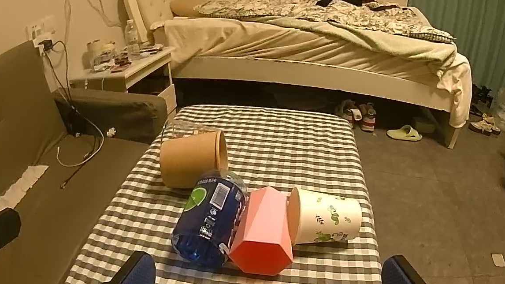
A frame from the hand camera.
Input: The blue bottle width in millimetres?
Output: Just about 63 mm.
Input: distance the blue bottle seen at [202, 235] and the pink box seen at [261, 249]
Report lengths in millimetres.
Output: Roughly 63 mm in a straight line.
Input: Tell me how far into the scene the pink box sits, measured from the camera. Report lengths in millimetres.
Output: About 274 mm.
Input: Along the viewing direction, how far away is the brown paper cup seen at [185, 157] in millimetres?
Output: Depth: 358 mm.
